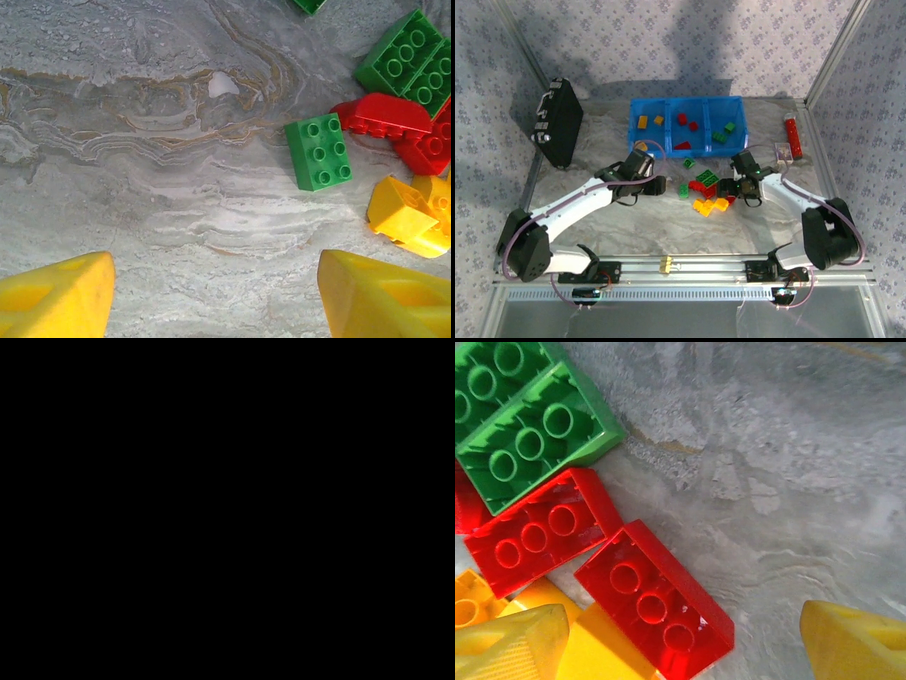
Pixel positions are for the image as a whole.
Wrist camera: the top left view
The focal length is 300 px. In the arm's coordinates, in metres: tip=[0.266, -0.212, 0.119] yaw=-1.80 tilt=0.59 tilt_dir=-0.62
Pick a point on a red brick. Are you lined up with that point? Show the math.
Red brick: at (381, 115)
Spot straight below the gripper: (175, 223)
Offset right in the picture ~ 0.130 m
Offset up in the picture ~ 0.071 m
Picture right, in the arm's axes = (cos(yaw), sin(yaw)) = (cos(-1.80), sin(-1.80)) = (-0.227, -0.974)
Picture up, in the arm's axes = (-sin(yaw), cos(yaw)) = (0.974, -0.227)
Move = offset right * picture right + offset up * picture up = 0.130 * (-0.227, -0.974) + 0.071 * (0.974, -0.227) = (0.040, -0.143) m
New position = tip + move = (0.266, -0.212) + (0.040, -0.143) = (0.306, -0.355) m
Distance to move = sqrt(0.040**2 + (-0.143)**2) = 0.148 m
Lined up (within 0.02 m)? 0.148 >= 0.02, so no
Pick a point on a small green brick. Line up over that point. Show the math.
Small green brick: at (318, 152)
Spot straight below the gripper: (175, 223)
Offset right in the picture ~ 0.092 m
Offset up in the picture ~ 0.047 m
Picture right, in the arm's axes = (cos(yaw), sin(yaw)) = (cos(-1.80), sin(-1.80)) = (-0.227, -0.974)
Picture up, in the arm's axes = (-sin(yaw), cos(yaw)) = (0.974, -0.227)
Move = offset right * picture right + offset up * picture up = 0.092 * (-0.227, -0.974) + 0.047 * (0.974, -0.227) = (0.025, -0.100) m
New position = tip + move = (0.266, -0.212) + (0.025, -0.100) = (0.291, -0.312) m
Distance to move = sqrt(0.025**2 + (-0.100)**2) = 0.103 m
Lined up before the move (within 0.02 m)? 0.103 >= 0.02, so no
